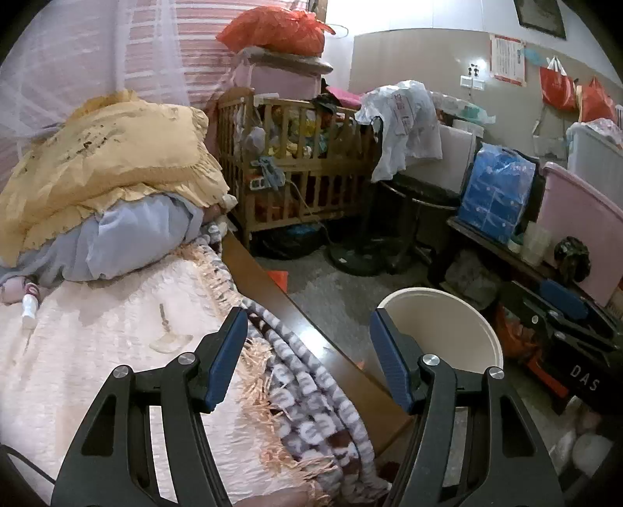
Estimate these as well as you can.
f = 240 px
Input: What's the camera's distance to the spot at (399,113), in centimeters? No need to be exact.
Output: roughly 85 cm
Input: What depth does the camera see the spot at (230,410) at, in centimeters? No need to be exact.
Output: roughly 21 cm
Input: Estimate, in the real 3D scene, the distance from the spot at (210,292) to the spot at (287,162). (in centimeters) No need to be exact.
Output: roughly 84 cm
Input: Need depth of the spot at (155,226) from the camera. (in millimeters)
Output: roughly 382 mm
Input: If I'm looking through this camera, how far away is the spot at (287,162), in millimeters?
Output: roughly 1046 mm
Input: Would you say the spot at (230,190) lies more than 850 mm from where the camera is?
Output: yes
